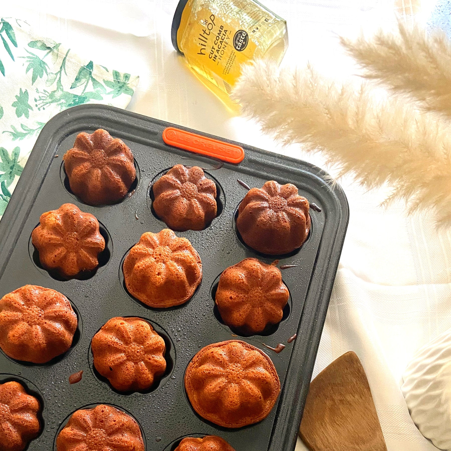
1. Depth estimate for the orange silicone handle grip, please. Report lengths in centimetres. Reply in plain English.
61.7 centimetres, roughly.
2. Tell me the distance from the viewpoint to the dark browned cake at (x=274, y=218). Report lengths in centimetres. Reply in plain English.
Close to 57.6 centimetres.
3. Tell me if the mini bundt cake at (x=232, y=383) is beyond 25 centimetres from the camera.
yep
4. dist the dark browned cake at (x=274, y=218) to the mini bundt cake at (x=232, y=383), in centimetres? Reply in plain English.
Roughly 14.1 centimetres in a straight line.
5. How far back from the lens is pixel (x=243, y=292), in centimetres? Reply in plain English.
Looks like 56.2 centimetres.
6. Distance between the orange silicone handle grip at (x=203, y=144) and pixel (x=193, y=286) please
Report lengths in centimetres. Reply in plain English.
Best guess: 13.3 centimetres.
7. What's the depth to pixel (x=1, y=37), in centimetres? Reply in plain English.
That's 65.9 centimetres.
